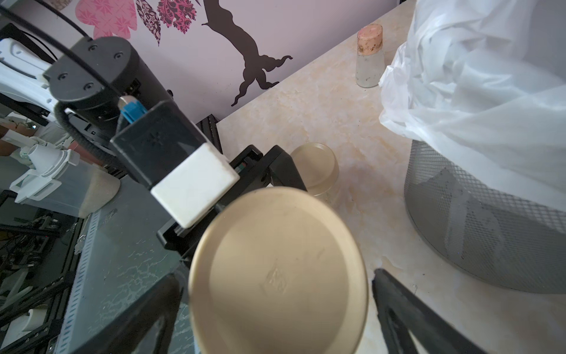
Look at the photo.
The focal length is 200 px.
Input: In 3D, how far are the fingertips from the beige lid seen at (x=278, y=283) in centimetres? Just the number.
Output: 0.6
